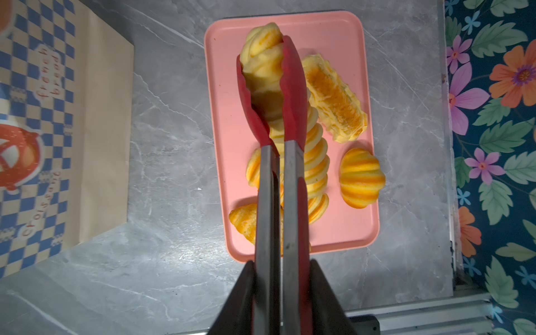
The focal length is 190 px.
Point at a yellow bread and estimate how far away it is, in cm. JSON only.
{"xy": [341, 114], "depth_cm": 28.8}
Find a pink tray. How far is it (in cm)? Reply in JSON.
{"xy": [328, 33], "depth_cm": 32.8}
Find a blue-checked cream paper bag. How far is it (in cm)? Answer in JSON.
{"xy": [67, 60], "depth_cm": 20.9}
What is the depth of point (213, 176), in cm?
32.3
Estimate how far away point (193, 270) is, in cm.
32.4
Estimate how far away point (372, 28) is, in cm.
33.5
